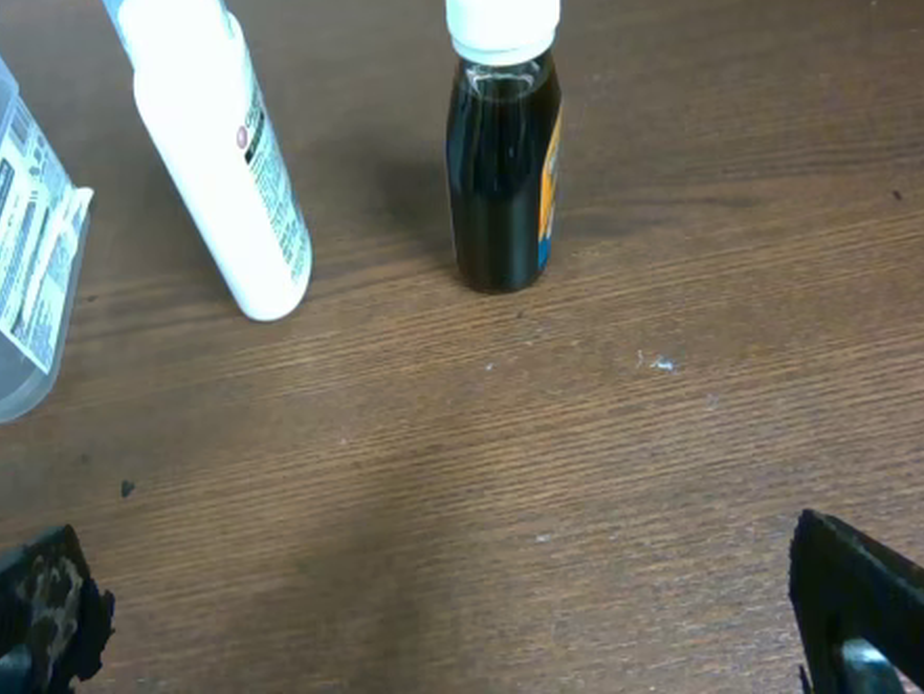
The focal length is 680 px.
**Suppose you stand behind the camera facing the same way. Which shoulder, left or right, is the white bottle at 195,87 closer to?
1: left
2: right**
1

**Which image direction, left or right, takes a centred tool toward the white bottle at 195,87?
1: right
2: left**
2

